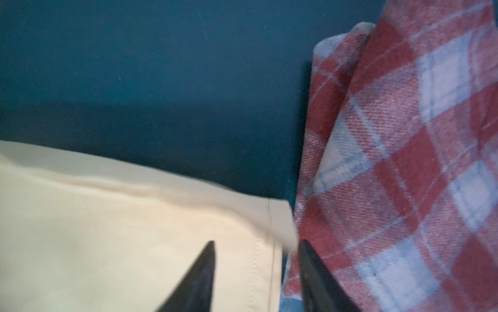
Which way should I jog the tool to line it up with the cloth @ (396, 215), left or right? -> right
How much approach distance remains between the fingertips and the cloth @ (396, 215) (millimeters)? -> 25 millimeters
